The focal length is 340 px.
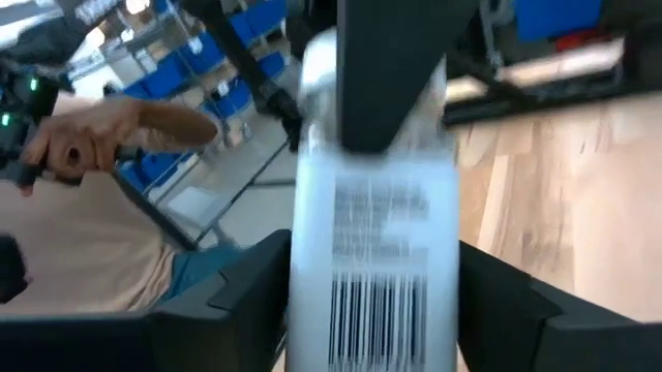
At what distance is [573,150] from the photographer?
0.416 metres

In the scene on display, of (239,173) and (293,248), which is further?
(239,173)

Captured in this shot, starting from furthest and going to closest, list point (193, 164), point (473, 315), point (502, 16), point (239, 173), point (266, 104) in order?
point (193, 164) → point (239, 173) → point (502, 16) → point (266, 104) → point (473, 315)

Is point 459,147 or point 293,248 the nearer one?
point 293,248

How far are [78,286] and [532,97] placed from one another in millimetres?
825

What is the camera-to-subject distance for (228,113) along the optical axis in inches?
147.94

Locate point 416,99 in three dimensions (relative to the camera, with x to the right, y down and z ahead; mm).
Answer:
(20, -21, 81)

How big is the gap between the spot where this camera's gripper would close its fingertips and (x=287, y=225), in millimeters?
1948

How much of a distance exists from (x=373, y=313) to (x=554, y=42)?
2.395 meters

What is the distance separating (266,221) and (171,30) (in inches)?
94.77

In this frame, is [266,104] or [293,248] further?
[266,104]

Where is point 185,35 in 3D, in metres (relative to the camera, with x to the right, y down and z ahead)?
(-1.484, -1.548, 3.363)

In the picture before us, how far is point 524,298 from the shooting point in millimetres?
65

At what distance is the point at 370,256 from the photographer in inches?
3.19

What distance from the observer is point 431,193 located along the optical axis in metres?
0.083

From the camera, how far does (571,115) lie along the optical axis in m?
0.469

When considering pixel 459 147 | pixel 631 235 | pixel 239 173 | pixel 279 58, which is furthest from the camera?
pixel 279 58

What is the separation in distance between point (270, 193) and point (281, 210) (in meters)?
0.303

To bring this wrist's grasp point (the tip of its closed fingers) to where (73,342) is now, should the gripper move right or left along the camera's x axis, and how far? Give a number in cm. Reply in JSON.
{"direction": "left", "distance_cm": 3.8}

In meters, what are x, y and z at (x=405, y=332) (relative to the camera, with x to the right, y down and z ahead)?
(0.018, 0.035, 0.081)

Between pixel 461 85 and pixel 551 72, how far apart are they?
0.155 metres

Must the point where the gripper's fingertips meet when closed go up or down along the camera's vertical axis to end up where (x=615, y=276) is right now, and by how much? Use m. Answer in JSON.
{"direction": "down", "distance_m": 0.057}

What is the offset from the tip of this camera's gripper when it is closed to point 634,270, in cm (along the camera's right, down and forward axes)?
(24.5, 5.1, 17.2)

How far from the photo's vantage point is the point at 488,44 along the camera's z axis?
7.214 ft

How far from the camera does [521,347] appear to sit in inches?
2.53

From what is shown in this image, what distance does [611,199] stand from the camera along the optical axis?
0.341m

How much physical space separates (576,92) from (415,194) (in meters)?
0.524
